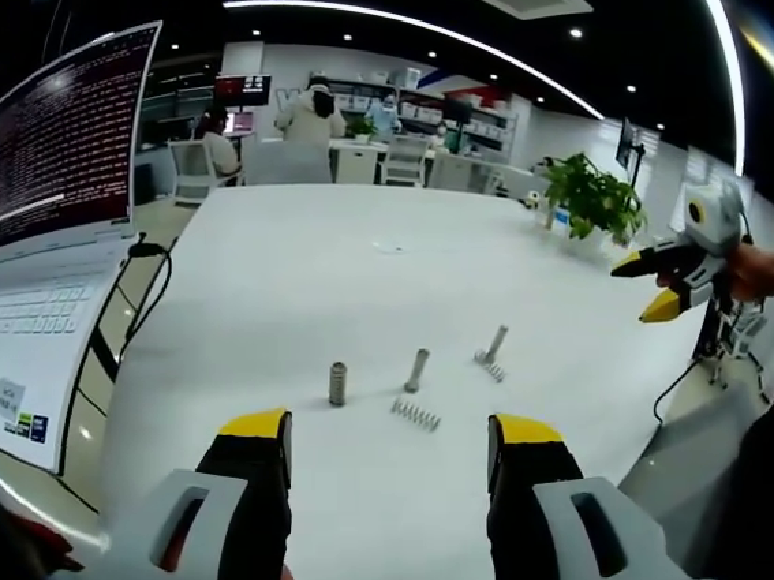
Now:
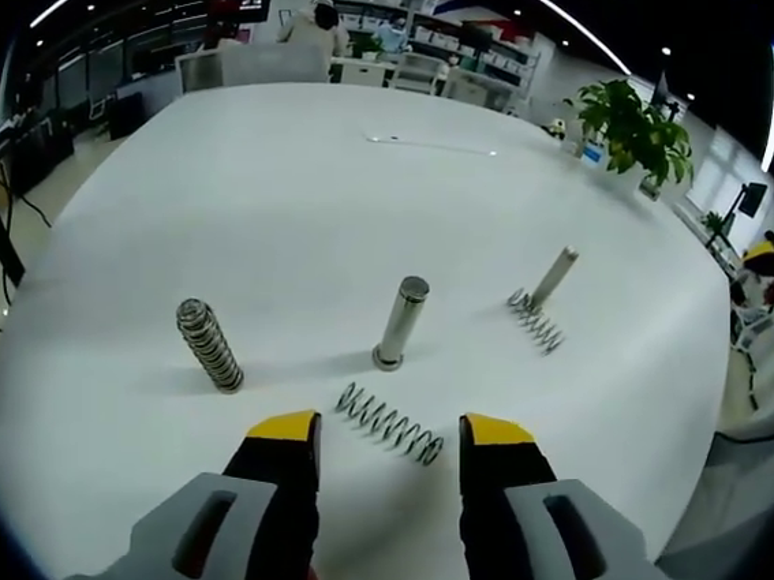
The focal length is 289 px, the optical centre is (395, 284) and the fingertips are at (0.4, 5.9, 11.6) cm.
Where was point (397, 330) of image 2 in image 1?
[418, 372]
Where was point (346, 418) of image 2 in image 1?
[397, 415]
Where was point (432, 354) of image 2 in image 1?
[433, 385]
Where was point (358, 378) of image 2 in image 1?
[399, 397]
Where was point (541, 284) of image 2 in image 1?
[491, 346]
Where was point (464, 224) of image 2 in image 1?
[450, 312]
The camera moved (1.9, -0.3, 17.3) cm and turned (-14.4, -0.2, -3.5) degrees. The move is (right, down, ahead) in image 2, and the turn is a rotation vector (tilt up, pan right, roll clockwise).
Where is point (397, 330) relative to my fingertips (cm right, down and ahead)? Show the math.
Match in image 1: (418, 372)
Lens distortion: too large to triangulate
Estimated depth ~ 12.6 cm
Right of the camera = (x - centre x) * depth / focal length = (397 - 395) * 12.6 / 289 = 0.1 cm
Down from the camera = (y - centre y) * depth / focal length = (330 - 284) * 12.6 / 289 = 2.0 cm
From the fingertips = (right, down, depth) - fingertips = (0.1, 2.0, 12.6) - (0.4, 5.9, 11.6) = (-0.3, -3.9, 1.0) cm
Would the fingertips close on that exact spot? no
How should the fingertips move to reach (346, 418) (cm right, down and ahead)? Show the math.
Match in image 1: (397, 415)
Lens distortion: too large to triangulate
Estimated depth ~ 12.6 cm
Right of the camera ~ -2.3 cm
Down from the camera ~ 6.4 cm
From the fingertips = (right, down, depth) - fingertips = (-2.3, 6.4, 12.6) - (0.4, 5.9, 11.6) = (-2.7, 0.5, 1.0) cm
Would the fingertips close on that exact spot? maybe
